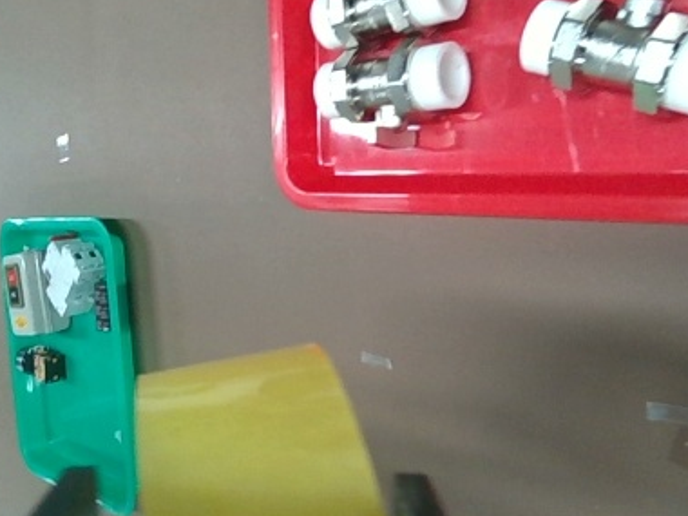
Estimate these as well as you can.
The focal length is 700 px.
**Question:** Guess how far the spot at column 46, row 158 is from the lens. Report lengths in cm. Just the number.
**Answer:** 83.0

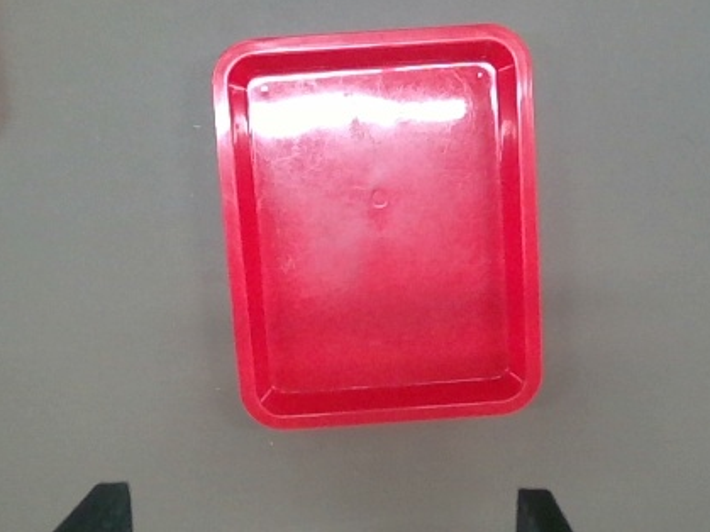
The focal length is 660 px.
**Question:** Guess how far the spot at column 377, row 332 is from the lens. Report lengths in cm. Just the number.
**Answer:** 59.7

